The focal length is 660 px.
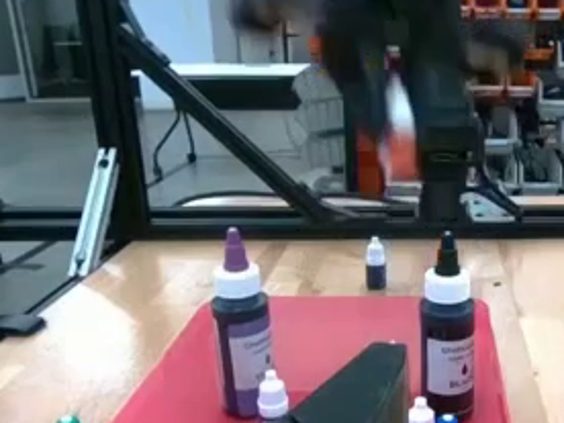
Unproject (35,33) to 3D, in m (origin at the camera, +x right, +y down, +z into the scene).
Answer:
(-1.511, -1.122, 4.688)

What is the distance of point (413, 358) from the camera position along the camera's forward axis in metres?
0.482

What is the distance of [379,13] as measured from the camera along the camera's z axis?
0.384 m

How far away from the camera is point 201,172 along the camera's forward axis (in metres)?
3.615

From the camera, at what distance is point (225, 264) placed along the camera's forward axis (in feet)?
1.376

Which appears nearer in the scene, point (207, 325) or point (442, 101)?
point (442, 101)

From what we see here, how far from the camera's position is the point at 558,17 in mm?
1818

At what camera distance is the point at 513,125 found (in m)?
2.037

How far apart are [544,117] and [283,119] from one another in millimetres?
1673

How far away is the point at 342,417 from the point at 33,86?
16.545 feet

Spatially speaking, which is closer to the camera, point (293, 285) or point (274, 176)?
point (293, 285)

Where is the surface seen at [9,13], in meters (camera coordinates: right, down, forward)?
(-1.659, -1.238, 4.677)

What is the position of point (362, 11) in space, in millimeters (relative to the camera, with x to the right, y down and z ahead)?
(48, -115, 385)

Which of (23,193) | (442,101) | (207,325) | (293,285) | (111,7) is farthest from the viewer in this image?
(23,193)

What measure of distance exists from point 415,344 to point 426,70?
220 mm

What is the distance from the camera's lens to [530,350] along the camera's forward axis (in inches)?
18.62

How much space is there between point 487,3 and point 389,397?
1.988 m

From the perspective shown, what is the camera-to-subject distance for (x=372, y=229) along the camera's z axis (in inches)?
29.88

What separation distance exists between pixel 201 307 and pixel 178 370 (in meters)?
0.108

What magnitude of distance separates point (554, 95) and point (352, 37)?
1798 mm

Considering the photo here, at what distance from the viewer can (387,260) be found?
26.75 inches

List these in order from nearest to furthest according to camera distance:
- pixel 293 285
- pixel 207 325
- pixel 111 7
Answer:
pixel 207 325 → pixel 293 285 → pixel 111 7

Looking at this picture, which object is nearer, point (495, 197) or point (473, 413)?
point (473, 413)
